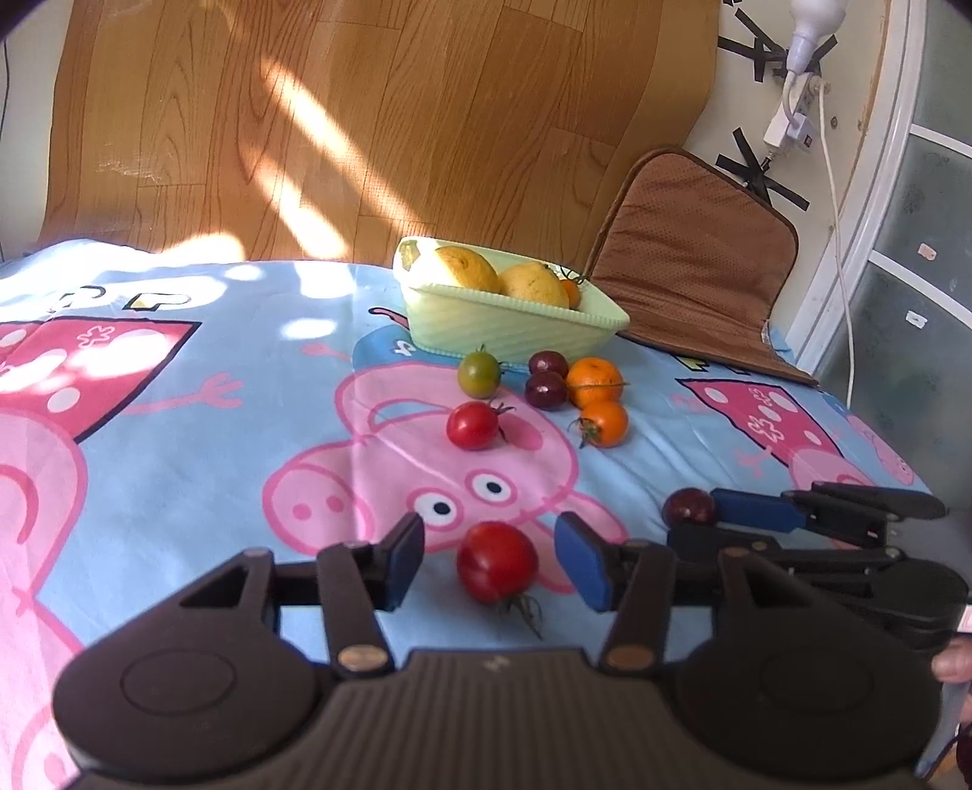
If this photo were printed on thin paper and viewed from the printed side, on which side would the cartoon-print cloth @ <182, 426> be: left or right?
left
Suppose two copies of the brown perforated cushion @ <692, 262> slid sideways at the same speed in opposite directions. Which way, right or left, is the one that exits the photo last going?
left
